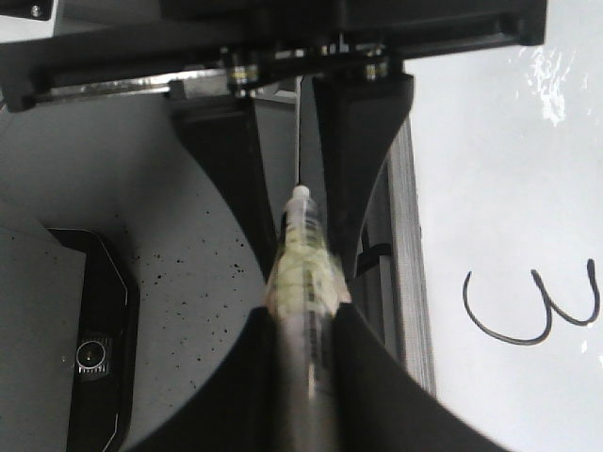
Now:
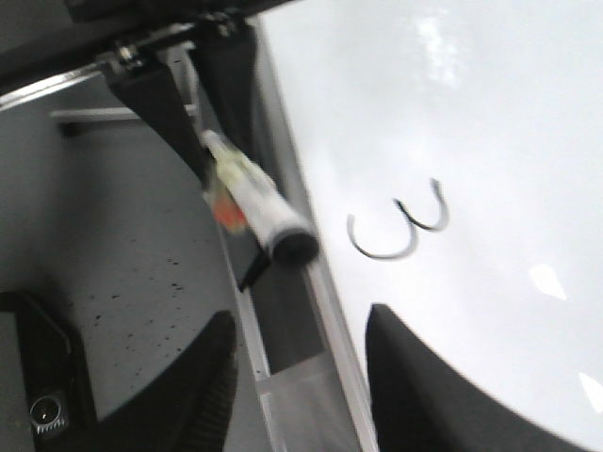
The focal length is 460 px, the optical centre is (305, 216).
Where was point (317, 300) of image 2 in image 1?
[405, 358]
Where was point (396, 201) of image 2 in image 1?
[535, 274]
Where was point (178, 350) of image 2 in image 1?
[225, 332]
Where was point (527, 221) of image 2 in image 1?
out of view
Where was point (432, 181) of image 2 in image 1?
[591, 264]
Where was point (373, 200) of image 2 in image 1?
[505, 264]
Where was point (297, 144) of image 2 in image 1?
[423, 174]
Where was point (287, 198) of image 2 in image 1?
[398, 231]
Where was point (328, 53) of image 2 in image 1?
[489, 79]
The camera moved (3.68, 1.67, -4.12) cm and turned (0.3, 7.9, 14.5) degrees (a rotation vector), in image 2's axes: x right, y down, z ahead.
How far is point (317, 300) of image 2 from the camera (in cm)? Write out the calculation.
In image 1: (405, 358)
Lens distortion: small
Without the rotation = (405, 358) rotated by (-0.3, -7.9, -14.5) degrees = (372, 336)
Disparity in x = 372 − 317 = 55 px
Pixels from centre = 372 − 305 = 67 px
Depth = (focal length × move right − pixels from centre × move ahead) / disparity = (460 × 3.68 − 67 × (-4.12)) / 55 = (1692.8 − (-276.04)) / 55 = 1968.84 / 55 = 35.8 cm
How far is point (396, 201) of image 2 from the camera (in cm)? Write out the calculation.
In image 1: (535, 274)
Lens distortion: small
Without the rotation = (535, 274) rotated by (-0.3, -7.9, -14.5) degrees = (468, 225)
Disparity in x = 468 − 396 = 72 px
Pixels from centre = 468 − 305 = 163 px
Depth = (focal length × move right − pixels from centre × move ahead) / disparity = (460 × 3.68 − 163 × (-4.12)) / 72 = (1692.8 − (-671.56)) / 72 = 2364.36 / 72 = 32.8 cm
